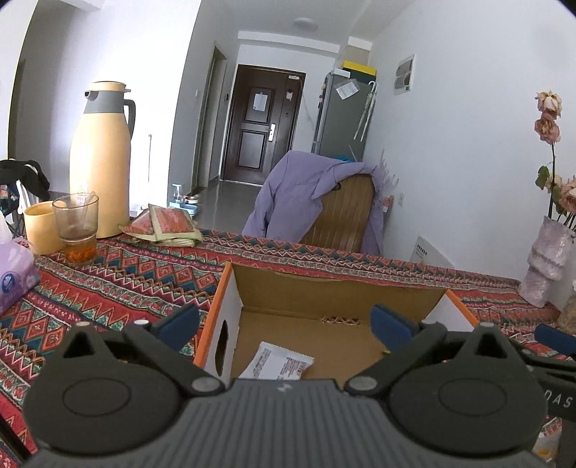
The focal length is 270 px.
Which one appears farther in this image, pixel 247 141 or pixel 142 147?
pixel 247 141

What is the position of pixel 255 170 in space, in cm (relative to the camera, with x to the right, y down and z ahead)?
(-52.0, -122.8, 456.9)

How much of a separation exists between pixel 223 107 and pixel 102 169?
4.055m

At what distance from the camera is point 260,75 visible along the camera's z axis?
398.2 cm

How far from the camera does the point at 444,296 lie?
0.358 metres

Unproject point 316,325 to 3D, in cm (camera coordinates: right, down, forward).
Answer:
(4.2, 11.5, 35.2)

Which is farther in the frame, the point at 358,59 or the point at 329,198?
the point at 358,59

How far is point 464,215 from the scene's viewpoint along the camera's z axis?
1.083 meters

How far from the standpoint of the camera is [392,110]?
83.06 inches

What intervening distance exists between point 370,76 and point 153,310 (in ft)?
10.497

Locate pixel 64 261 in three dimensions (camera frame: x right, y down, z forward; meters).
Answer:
(-0.382, 0.036, 0.349)

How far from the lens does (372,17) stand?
209.5 centimetres

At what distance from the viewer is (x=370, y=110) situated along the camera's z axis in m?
2.649

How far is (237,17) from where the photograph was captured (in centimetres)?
286.0

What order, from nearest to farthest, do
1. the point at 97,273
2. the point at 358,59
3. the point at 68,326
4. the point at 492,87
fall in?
the point at 68,326 → the point at 97,273 → the point at 492,87 → the point at 358,59

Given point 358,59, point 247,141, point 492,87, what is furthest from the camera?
point 247,141

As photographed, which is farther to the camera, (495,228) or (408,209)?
(408,209)

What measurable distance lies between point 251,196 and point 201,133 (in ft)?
3.860

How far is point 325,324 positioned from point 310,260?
20.4cm

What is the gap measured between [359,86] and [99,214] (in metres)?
2.935

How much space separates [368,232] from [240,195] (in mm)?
2961

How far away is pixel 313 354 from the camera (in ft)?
0.986

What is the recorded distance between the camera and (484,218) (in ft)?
3.066
